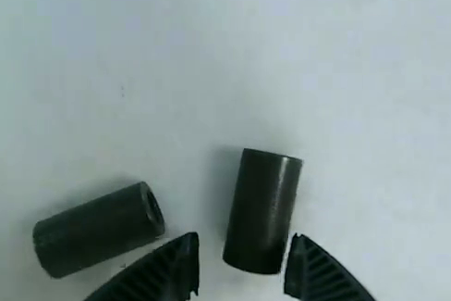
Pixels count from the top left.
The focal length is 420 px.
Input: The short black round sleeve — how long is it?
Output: 1.5 in
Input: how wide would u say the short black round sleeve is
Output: 0.8 in
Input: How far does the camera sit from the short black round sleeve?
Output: 5.2 in
